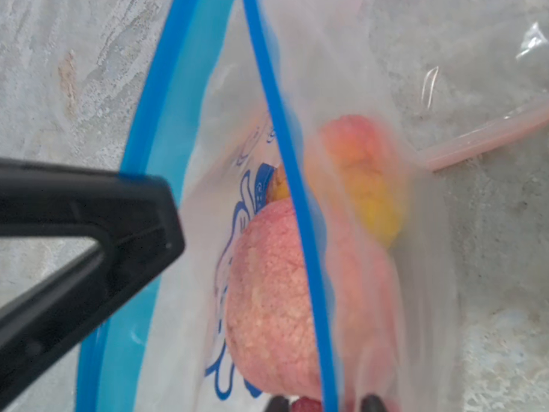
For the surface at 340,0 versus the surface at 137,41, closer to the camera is the surface at 340,0.
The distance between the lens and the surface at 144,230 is 9.4 centimetres.
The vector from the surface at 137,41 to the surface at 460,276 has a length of 28.9 centimetres.
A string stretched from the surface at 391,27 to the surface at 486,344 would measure 17.6 centimetres.
